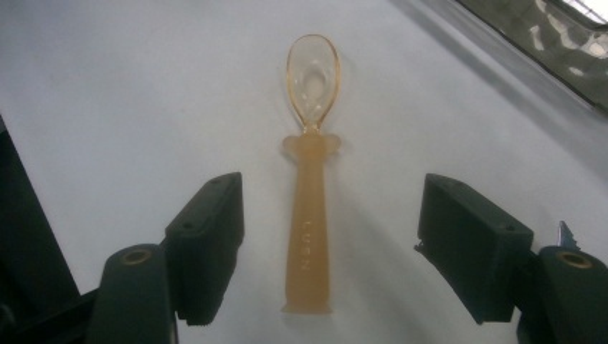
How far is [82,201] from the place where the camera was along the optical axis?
16.1 centimetres

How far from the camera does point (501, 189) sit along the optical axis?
0.465 ft

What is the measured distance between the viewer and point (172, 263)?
0.067 metres

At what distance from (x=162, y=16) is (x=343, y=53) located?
0.115 metres

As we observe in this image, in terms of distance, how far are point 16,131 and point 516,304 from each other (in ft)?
0.802

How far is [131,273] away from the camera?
0.199 ft

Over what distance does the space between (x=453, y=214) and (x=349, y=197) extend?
0.069 metres

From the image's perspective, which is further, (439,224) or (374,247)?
(374,247)

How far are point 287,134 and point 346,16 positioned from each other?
0.079 m

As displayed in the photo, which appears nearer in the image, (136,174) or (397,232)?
(397,232)

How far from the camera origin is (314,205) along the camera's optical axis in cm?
13.7

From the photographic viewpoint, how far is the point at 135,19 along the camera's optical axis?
0.632ft

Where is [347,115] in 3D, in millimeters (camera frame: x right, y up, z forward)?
(23, 30, 160)

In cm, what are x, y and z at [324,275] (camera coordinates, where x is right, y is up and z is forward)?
(0.9, -4.2, 12.6)

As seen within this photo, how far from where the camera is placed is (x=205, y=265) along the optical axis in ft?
0.225

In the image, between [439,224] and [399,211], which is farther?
[399,211]

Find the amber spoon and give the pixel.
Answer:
[311, 178]

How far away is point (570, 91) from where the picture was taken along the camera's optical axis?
15.0cm
